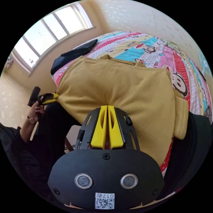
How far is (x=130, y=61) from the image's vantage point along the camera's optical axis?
243 mm

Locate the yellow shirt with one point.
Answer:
(119, 86)

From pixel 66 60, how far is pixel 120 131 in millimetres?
756

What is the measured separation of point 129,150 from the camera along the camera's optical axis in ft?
0.154

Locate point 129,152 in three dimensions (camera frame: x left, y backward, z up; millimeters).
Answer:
(-21, -46, -40)

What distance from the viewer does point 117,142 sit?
62mm

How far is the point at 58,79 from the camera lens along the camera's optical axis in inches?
14.59

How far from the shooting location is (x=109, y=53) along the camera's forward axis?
322 millimetres

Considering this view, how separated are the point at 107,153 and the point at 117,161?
1.2cm

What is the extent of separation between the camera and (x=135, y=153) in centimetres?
4.5

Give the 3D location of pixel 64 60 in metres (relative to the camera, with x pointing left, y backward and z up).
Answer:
(0.420, -0.430, 0.484)

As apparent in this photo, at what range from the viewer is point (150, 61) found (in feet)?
0.798

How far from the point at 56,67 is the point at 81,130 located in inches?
29.71

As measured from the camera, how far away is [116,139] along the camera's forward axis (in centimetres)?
6.4
